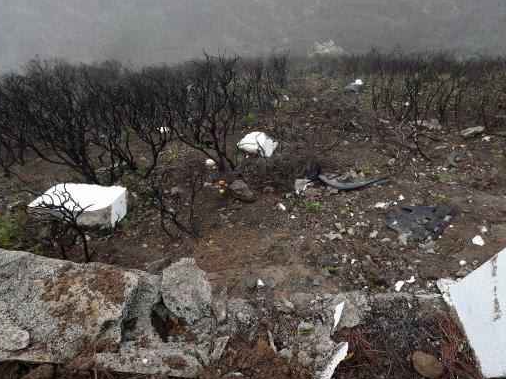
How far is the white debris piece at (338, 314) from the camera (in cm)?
251.6
